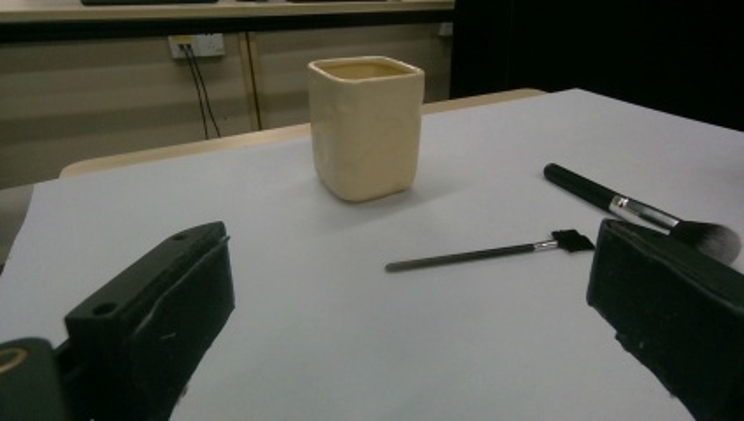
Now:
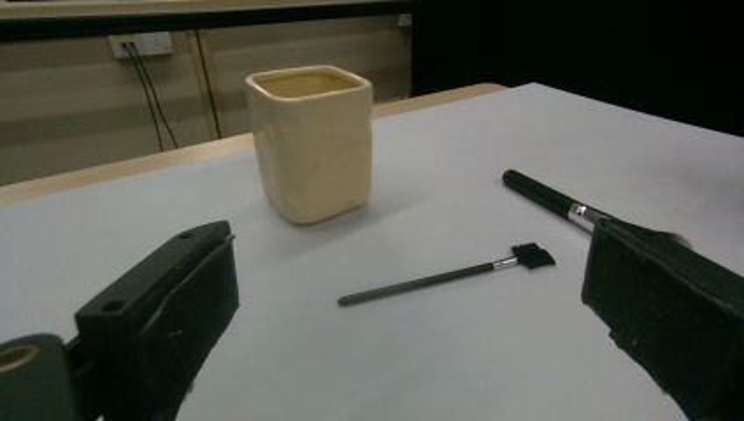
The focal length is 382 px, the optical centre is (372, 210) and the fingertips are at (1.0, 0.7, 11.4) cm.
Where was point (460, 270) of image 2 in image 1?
[501, 248]
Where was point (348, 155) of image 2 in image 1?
[398, 137]
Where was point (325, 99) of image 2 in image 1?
[381, 82]
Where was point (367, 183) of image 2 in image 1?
[414, 167]
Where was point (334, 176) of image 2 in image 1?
[384, 157]
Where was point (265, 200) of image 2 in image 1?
[316, 179]
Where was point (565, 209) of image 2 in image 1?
[607, 201]
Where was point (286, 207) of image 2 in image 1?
[338, 184]
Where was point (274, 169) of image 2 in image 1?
[329, 147]
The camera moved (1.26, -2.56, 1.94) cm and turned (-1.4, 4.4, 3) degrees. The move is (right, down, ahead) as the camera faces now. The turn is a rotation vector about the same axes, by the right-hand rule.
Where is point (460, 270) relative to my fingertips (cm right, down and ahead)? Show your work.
Match in image 1: (501, 248)
Lens distortion: small
With the camera's turn undone = (501, 248) rotated by (1.4, -4.4, -3) degrees = (470, 232)
Parallax in y = 232 - 270 = -38 px
Pixels from centre = 232 - 210 = 22 px
Depth = (focal length * move down - pixels from centre * move ahead) / parallax = (382 * (-2.56) - 22 * 1.94) / (-38) = (-977.92 - 42.68) / (-38) = -1020.6 / (-38) = 26.9 cm
Right of the camera = (x - centre x) * depth / focal length = (460 - 372) * 26.9 / 382 = 6.2 cm
Down from the camera = (y - centre y) * depth / focal length = (270 - 210) * 26.9 / 382 = 4.2 cm
Offset = (right, down, depth) - fingertips = (6.2, 4.2, 26.9) - (1.0, 0.7, 11.4) = (5.2, 3.5, 15.5) cm
Between the fingers? no
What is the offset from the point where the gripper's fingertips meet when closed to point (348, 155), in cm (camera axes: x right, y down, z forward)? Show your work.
Match in image 1: (398, 137)
Lens distortion: small
With the camera's turn undone = (398, 137) rotated by (1.4, -4.4, -3) degrees = (365, 127)
Parallax in y = 127 - 155 = -28 px
Pixels from centre = 127 - 210 = -83 px
Depth = (focal length * move down - pixels from centre * move ahead) / parallax = (382 * (-2.56) - (-83) * 1.94) / (-28) = (-977.92 - (-161.02)) / (-28) = -816.9 / (-28) = 29.2 cm
Right of the camera = (x - centre x) * depth / focal length = (348 - 372) * 29.2 / 382 = -1.8 cm
Down from the camera = (y - centre y) * depth / focal length = (155 - 210) * 29.2 / 382 = -4.2 cm
Offset = (right, down, depth) - fingertips = (-1.8, -4.2, 29.2) - (1.0, 0.7, 11.4) = (-2.8, -4.9, 17.8) cm
Between the fingers? no
